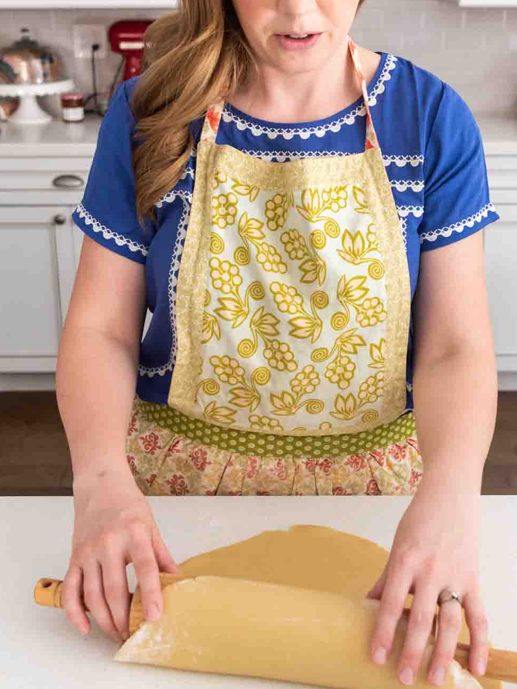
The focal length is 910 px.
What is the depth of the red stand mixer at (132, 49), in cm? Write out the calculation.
Edge pixels: (137, 19), (122, 80)
Actual size ≈ 21.3 cm
Size in pixels = √((137 − 122)² + (80 − 19)²) = 63 px
Distance from the camera = focal length × actual size / size in pixels = 910 × 21.3 / 63 = 307.7 cm
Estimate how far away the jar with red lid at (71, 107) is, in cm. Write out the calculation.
Edge pixels: (72, 92), (72, 122)
Actual size ≈ 10.3 cm
Size in pixels = 122 − 92 = 30 px
Distance from the camera = focal length × actual size / size in pixels = 910 × 10.3 / 30 = 312.4 cm
